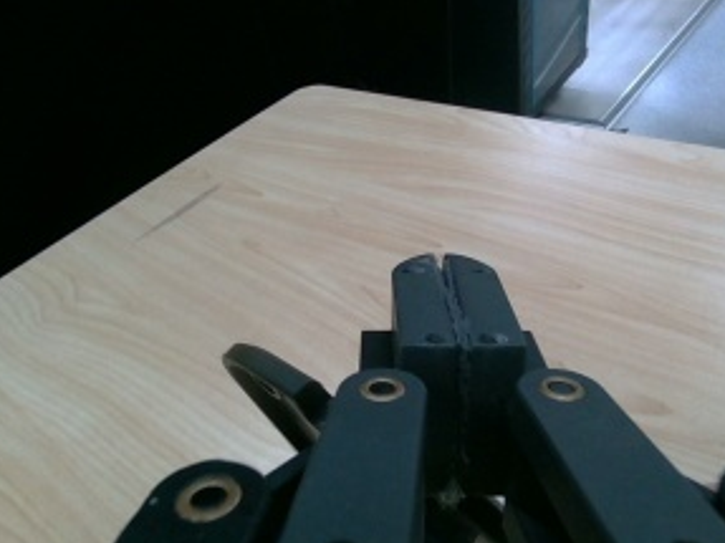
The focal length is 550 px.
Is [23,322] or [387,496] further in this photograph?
[23,322]

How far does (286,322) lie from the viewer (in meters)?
0.349

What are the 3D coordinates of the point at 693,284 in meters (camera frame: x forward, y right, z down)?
(0.301, 0.189, 0.007)

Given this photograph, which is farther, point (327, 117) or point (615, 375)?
point (327, 117)

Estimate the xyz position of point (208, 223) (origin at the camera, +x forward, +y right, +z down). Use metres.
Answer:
(0.454, -0.124, -0.039)

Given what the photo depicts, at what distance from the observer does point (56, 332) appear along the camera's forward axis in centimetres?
38.8

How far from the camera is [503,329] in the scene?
0.272 feet

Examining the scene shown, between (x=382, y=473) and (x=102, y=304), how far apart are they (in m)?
0.392

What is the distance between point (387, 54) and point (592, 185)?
851 millimetres

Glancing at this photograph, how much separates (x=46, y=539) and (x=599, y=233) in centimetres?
35.1

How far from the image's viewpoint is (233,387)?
317 millimetres

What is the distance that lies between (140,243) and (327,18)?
751 millimetres

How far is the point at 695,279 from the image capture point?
0.998 ft

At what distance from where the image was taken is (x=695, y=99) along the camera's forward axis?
5.322 ft

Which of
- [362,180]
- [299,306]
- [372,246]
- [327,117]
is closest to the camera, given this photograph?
[299,306]

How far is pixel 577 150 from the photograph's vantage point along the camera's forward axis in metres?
0.426

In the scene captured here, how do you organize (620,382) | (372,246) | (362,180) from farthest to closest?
(362,180)
(372,246)
(620,382)

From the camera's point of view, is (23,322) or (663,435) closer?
(663,435)

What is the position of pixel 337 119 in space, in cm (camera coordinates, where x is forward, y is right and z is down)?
(55.1, -2.4, -15.1)

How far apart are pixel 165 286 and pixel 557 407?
37.3 cm

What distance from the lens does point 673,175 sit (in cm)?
37.8

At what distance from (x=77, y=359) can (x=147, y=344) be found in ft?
0.154

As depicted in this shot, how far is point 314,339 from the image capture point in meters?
0.332
